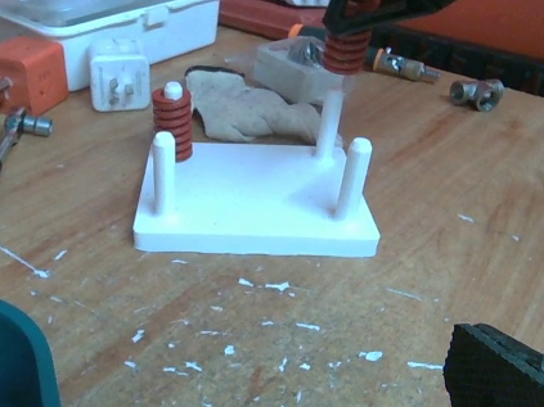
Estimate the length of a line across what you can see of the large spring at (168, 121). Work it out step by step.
True span ≈ 2.7 cm
Endpoints: (154, 122), (190, 121)
Apparent span = √((190 - 154)² + (122 - 121)²) = 36 px
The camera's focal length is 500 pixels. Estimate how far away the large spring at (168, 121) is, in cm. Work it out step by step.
Distance = focal length · true span / apparent span = 500 · 2.7 / 36 = 37.5 cm
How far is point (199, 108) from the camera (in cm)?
46.6
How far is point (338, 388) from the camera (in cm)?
24.5
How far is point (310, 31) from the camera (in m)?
0.629
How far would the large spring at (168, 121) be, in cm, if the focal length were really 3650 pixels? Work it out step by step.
Distance = focal length · true span / apparent span = 3650 · 2.7 / 36 = 273.8 cm
